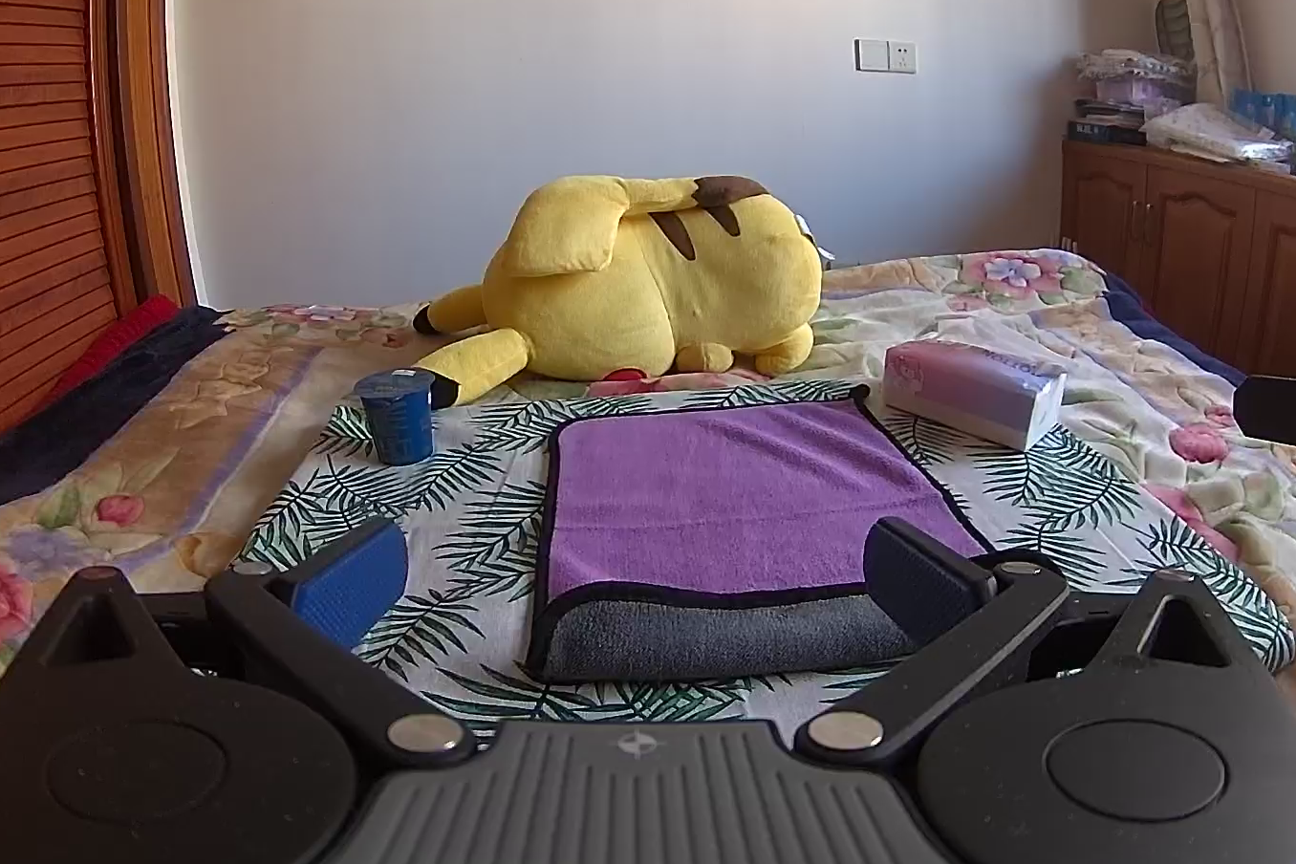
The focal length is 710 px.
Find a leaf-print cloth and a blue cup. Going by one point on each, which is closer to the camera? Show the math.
Leaf-print cloth: pixel (481, 520), depth ≈ 46.8 cm
Blue cup: pixel (397, 412), depth ≈ 52.7 cm
Compare the depths: 46.8 < 52.7
Closer to the camera: leaf-print cloth
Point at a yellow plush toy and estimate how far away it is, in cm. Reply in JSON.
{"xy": [663, 291], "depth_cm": 74.7}
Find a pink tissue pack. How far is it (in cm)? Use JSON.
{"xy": [978, 389], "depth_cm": 53.9}
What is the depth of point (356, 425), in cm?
61.1
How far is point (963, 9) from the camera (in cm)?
156.4
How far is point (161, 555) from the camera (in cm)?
42.0
